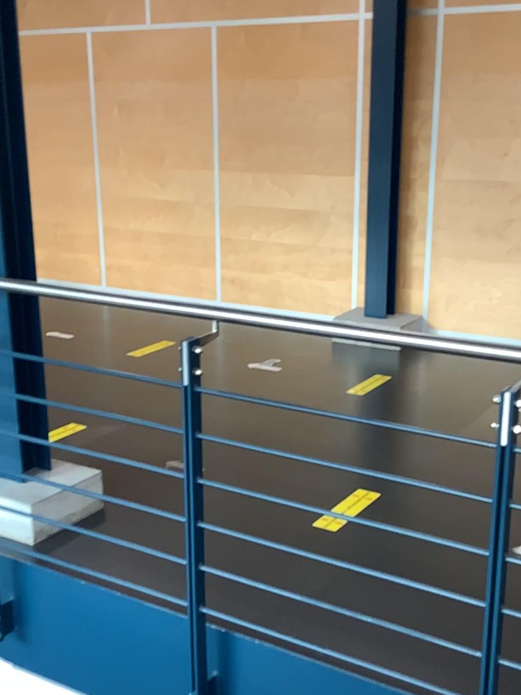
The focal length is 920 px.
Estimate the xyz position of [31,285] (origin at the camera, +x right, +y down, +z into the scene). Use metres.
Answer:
(-0.73, -0.20, 2.97)

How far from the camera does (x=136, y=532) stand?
3365 mm

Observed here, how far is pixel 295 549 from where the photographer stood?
3.19 m

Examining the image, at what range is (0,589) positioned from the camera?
3316 mm

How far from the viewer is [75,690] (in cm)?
319

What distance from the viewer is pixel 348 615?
9.15ft

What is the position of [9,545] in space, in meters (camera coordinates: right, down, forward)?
(-0.89, 0.70, 3.27)

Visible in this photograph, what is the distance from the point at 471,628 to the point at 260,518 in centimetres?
99

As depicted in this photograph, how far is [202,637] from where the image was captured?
2.87m

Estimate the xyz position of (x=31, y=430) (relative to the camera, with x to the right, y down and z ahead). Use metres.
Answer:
(-0.81, 0.29, 3.26)

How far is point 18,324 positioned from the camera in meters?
3.36

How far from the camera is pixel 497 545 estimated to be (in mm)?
2114

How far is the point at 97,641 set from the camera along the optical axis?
3.08 m
